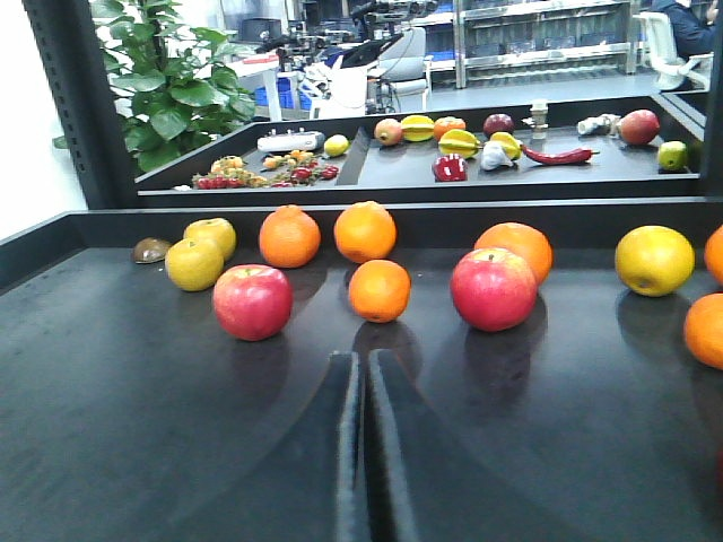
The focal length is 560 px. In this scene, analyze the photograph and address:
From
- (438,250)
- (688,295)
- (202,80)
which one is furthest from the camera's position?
(202,80)

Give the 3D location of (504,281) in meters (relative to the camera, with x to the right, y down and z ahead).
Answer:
(0.155, 0.029, 0.599)

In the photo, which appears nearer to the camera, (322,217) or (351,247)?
(351,247)

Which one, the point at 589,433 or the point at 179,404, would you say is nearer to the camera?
the point at 589,433

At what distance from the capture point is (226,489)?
0.463 m

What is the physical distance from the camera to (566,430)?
1.577ft

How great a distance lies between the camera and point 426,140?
5.157 feet

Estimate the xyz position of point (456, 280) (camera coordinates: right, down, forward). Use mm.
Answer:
(110, 30, 630)

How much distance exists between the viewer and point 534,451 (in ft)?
1.523

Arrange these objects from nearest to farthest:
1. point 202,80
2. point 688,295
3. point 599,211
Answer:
1. point 688,295
2. point 599,211
3. point 202,80

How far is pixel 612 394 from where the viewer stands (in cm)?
51.9

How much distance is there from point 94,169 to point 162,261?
241 mm

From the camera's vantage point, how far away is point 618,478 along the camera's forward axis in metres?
0.428

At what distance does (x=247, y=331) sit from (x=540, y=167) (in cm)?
81.5

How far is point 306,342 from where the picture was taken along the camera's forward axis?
66.0cm

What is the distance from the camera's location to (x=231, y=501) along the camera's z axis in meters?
0.066

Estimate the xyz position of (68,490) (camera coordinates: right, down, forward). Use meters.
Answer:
(-0.247, 0.201, 0.479)

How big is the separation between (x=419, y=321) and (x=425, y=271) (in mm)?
145

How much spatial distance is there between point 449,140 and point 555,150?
0.250 meters

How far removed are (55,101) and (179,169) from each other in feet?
1.252

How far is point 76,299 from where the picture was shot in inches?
33.26

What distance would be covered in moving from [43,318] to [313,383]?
0.453m

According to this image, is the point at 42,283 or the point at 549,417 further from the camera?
the point at 42,283
